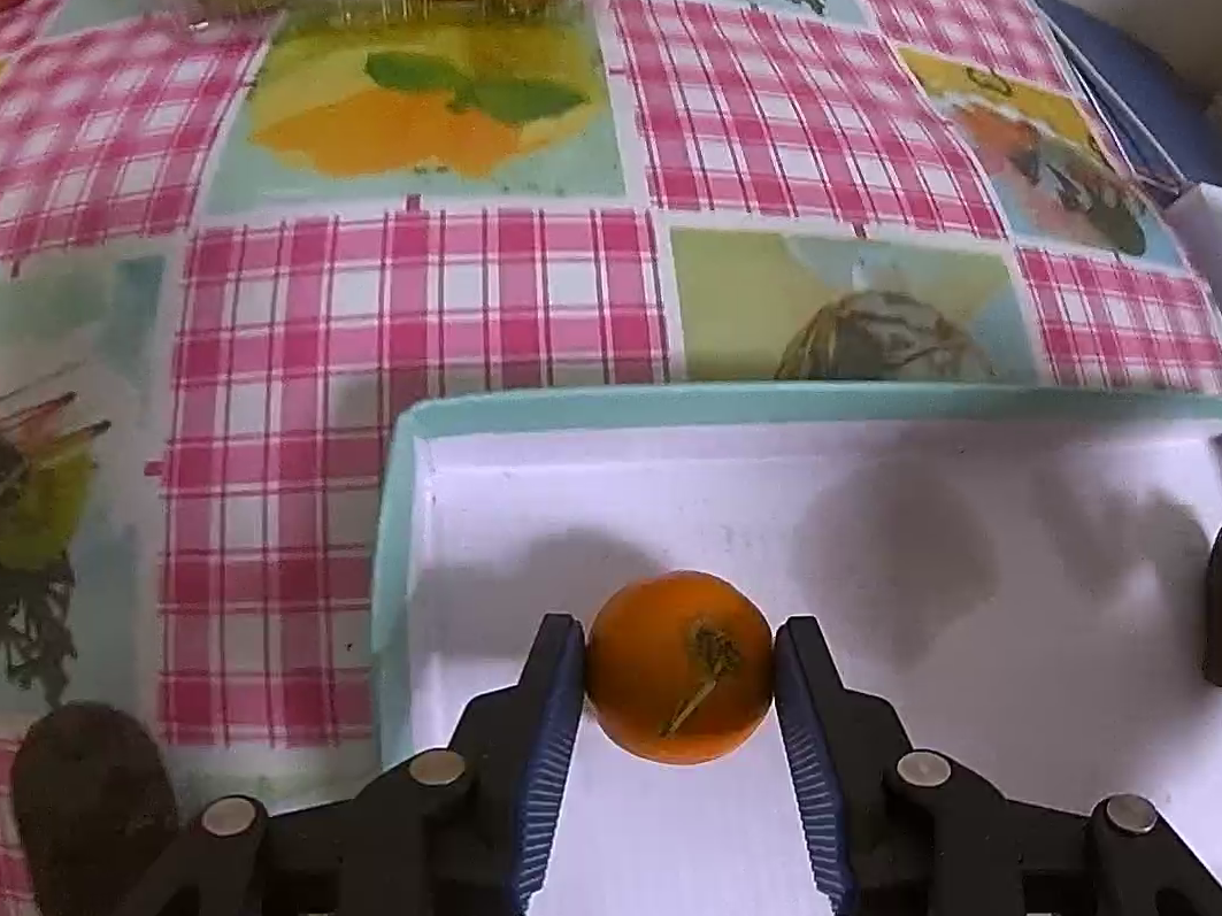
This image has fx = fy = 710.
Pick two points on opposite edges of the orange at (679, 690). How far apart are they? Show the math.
True size ~ 3.3 cm
Edges: (679, 571), (679, 766)
Apparent size = 766 - 571 = 195 px
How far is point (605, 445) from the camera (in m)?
0.148
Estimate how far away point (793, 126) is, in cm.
20.9
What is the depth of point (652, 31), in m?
0.221
